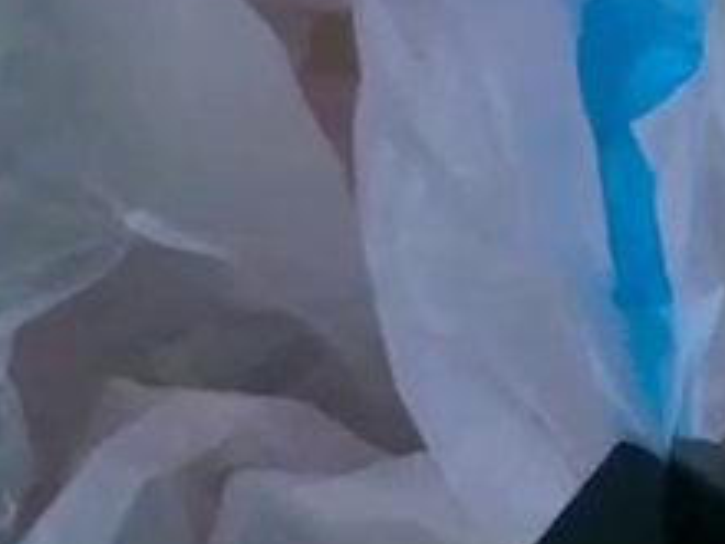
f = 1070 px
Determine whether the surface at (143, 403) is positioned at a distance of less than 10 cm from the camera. Nope.
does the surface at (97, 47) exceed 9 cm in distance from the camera Yep.
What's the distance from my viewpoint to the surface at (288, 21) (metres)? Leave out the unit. 0.204
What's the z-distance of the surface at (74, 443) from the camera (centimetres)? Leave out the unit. 18.2
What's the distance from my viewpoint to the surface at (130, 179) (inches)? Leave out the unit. 7.3
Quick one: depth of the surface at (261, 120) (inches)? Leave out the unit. 7.6
